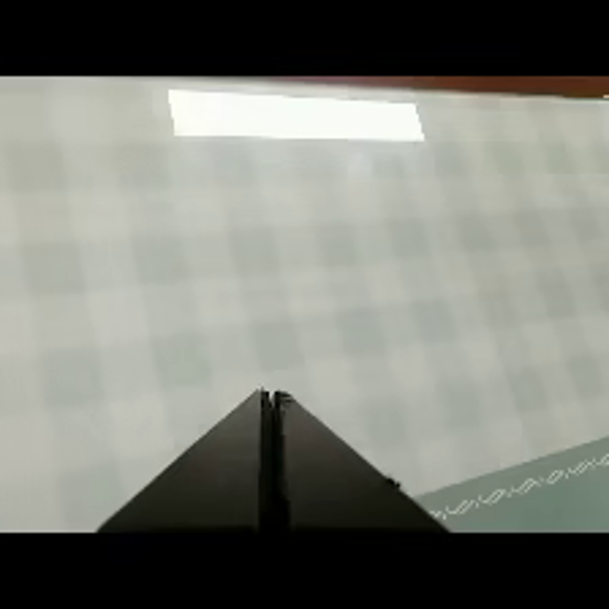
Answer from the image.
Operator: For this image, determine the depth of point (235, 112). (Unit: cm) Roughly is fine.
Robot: 56 cm
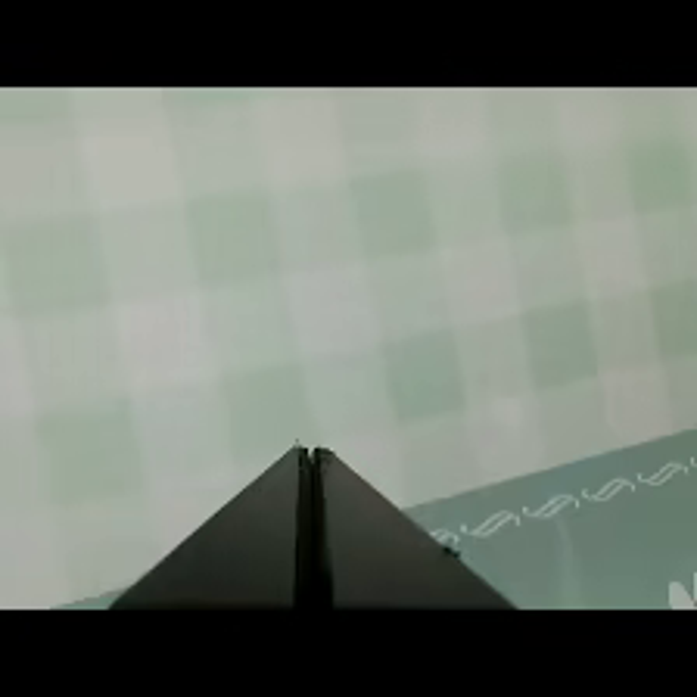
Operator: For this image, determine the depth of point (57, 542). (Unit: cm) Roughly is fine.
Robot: 31 cm
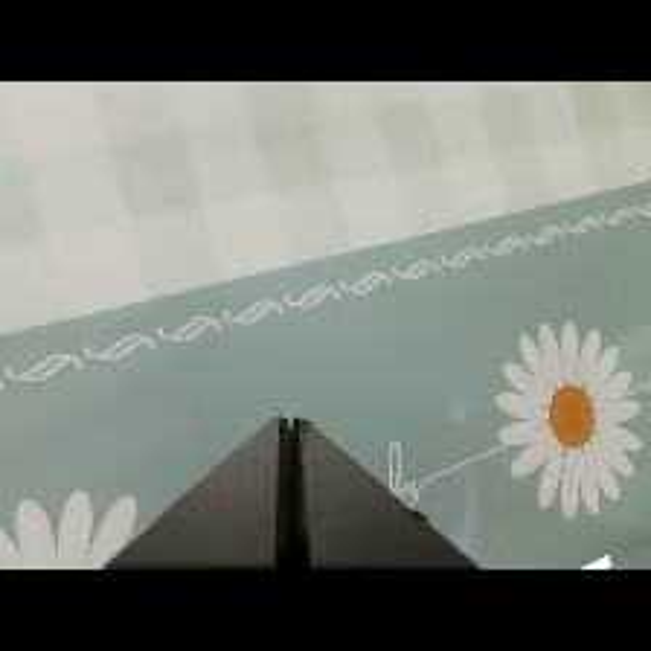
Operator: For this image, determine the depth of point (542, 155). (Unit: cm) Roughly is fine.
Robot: 45 cm
